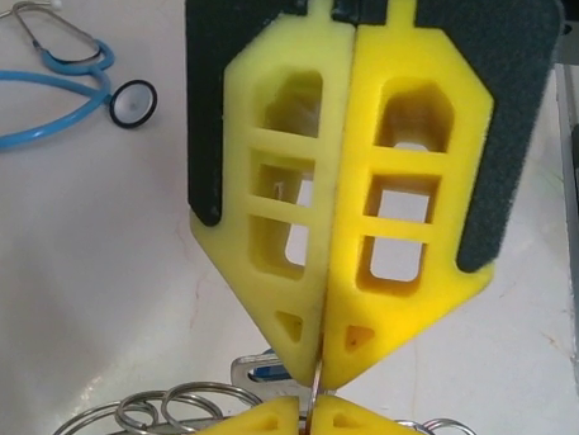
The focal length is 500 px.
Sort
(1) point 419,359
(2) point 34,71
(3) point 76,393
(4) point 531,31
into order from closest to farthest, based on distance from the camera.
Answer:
1. (4) point 531,31
2. (3) point 76,393
3. (1) point 419,359
4. (2) point 34,71

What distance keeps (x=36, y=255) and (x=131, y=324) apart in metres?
0.088

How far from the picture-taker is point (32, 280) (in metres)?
0.305

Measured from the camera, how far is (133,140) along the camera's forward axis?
1.383 ft

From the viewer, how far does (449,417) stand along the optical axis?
252mm

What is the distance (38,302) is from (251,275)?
0.838 ft

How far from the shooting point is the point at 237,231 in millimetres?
83

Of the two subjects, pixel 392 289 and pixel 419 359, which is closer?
pixel 392 289

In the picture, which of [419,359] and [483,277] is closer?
[483,277]

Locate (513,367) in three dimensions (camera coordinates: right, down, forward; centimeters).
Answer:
(12.8, 8.5, 27.7)

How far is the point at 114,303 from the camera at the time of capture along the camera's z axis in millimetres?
295

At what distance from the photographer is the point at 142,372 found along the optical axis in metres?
0.263

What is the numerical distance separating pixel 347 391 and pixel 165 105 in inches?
12.51

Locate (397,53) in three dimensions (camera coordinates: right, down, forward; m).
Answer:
(0.014, -0.022, 0.067)

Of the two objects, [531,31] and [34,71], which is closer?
[531,31]

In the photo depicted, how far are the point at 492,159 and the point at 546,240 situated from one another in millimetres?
331

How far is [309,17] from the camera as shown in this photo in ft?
0.230

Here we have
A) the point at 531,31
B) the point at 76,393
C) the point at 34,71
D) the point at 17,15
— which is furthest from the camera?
the point at 17,15

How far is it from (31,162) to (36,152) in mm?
14

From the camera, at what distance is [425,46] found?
66 millimetres

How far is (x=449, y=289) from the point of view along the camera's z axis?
0.076m

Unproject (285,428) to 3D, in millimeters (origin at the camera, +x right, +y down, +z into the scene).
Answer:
(-1, 33, 76)

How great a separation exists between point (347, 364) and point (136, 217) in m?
0.292
